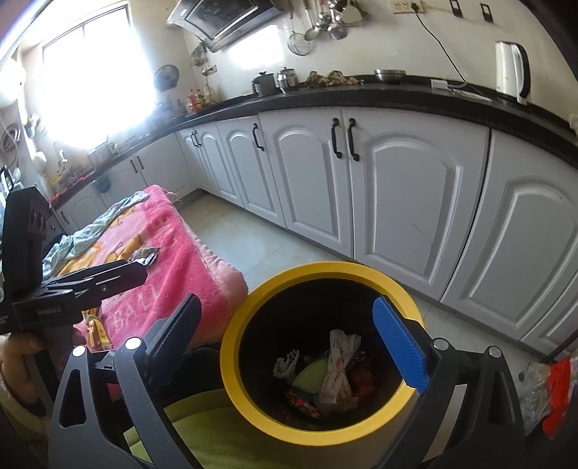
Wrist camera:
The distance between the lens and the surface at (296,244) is 46.9 inches.
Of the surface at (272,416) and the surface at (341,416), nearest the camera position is the surface at (272,416).
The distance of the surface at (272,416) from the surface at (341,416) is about 6.9 inches.
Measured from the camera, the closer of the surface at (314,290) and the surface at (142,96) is the surface at (314,290).
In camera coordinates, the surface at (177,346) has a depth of 3.3 inches.
